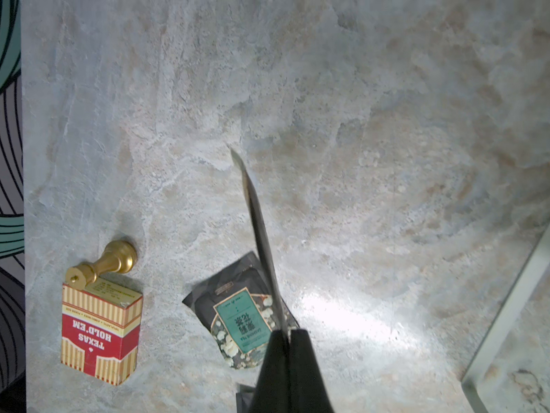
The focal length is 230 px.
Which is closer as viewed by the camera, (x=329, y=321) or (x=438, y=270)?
(x=438, y=270)

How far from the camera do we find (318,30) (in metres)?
0.154

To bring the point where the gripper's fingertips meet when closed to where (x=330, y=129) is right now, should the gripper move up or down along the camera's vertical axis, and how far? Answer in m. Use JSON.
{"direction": "up", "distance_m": 0.104}

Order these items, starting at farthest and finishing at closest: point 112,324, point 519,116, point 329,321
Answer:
point 112,324, point 329,321, point 519,116

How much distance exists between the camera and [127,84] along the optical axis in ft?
0.627

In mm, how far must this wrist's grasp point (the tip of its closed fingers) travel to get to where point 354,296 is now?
111

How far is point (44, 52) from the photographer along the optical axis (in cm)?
20.0

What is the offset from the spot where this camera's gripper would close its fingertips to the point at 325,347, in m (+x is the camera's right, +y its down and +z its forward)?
(0.039, 0.065, 0.107)

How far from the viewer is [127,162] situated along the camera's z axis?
206mm

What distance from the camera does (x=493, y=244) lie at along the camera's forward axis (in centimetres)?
15.6

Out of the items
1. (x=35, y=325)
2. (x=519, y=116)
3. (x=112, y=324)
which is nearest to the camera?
(x=519, y=116)

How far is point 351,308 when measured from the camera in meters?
0.189

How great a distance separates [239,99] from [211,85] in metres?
0.024

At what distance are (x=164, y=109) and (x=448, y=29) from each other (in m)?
0.202

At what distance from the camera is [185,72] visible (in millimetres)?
180

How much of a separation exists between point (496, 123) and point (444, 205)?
0.057 meters

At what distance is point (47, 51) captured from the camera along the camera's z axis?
0.655 feet

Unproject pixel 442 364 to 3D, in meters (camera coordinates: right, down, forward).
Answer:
(0.140, 0.123, 0.181)

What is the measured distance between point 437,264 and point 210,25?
233 mm

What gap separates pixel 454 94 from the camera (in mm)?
144

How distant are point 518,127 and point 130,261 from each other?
0.309m

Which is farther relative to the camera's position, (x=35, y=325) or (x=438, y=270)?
(x=35, y=325)

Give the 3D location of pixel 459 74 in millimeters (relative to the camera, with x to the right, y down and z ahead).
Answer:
(118, -79, 141)

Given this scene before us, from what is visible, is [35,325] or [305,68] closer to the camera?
[305,68]

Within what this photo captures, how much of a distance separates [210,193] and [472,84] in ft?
0.648

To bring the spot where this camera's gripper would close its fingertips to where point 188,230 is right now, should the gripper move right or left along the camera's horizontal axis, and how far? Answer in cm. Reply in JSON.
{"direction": "left", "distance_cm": 8.1}

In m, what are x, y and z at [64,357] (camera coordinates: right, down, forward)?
(-0.209, 0.141, 0.241)
